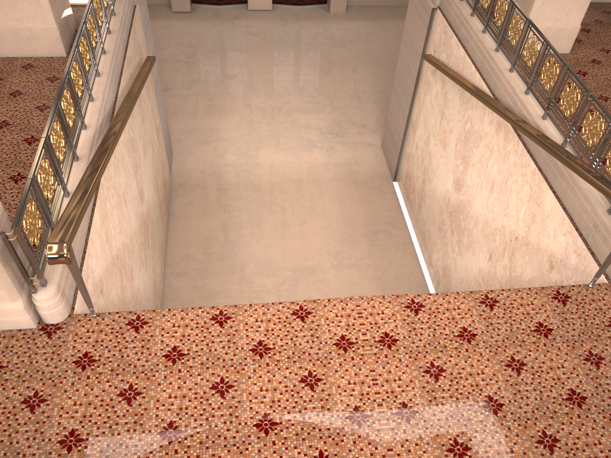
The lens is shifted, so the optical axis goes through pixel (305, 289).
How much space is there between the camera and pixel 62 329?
11.6ft

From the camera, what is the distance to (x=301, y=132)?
10.2m

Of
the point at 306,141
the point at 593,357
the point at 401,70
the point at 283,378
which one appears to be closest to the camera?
the point at 283,378

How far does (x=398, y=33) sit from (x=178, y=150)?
694cm

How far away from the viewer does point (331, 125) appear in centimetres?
1044

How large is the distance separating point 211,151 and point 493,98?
5.64 meters

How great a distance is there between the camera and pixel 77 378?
10.9ft

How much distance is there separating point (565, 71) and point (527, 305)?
7.48 ft

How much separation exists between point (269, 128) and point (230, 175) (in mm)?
1613

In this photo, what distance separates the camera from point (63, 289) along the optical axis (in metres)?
3.54

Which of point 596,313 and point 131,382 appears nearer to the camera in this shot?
point 131,382

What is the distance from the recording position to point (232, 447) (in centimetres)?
308

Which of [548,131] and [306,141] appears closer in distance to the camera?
[548,131]

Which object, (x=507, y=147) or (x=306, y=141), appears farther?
(x=306, y=141)

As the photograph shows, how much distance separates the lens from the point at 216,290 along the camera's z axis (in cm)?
764

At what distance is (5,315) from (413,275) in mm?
5851

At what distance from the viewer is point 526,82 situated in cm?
529

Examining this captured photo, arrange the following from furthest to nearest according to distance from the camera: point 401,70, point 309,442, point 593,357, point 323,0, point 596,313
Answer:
point 323,0
point 401,70
point 596,313
point 593,357
point 309,442

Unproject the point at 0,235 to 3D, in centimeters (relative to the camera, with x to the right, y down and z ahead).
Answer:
(-174, -31, 300)

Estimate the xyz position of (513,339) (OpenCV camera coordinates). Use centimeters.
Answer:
(146, 35, 368)

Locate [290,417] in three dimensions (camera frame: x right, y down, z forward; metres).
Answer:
(-0.09, 0.79, 3.22)

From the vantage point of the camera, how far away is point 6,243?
3.05 metres

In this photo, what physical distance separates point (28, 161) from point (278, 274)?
12.9 feet
